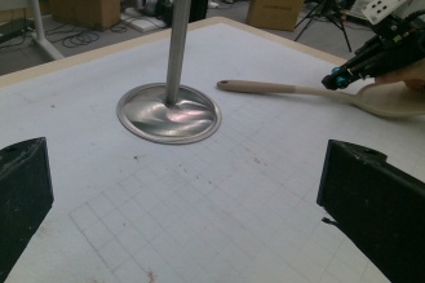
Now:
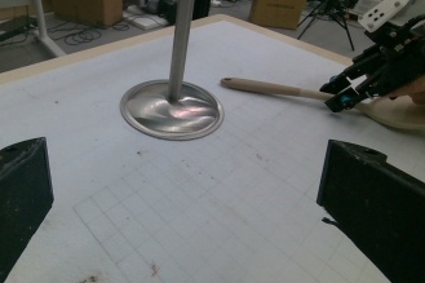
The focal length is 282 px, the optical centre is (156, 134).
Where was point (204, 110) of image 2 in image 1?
[202, 113]
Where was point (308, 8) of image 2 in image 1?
[305, 9]
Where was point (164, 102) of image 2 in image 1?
[161, 106]
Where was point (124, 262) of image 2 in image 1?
[121, 270]
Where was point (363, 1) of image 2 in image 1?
[360, 3]
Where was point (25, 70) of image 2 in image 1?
[21, 74]
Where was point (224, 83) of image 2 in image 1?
[221, 86]
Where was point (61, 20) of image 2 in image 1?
[58, 22]
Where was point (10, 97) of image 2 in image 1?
[6, 101]
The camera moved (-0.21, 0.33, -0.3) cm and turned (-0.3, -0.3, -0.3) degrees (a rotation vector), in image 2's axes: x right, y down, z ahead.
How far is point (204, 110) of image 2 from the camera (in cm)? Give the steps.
Match in image 1: (202, 113)
Lens distortion: small
With the camera's turn undone = (202, 113) rotated by (0.3, 0.3, 0.3) degrees = (204, 112)
Shift in y = 112 - 110 = 2 px, too small to triangulate
Estimated depth ~ 40.4 cm
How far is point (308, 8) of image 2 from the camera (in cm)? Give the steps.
Match in image 1: (305, 9)
Lens distortion: small
With the camera's turn undone = (305, 9) rotated by (0.3, 0.3, 0.3) degrees = (308, 8)
Shift in x = 308 - 308 = 0 px, too small to triangulate
Estimated depth ~ 307.7 cm
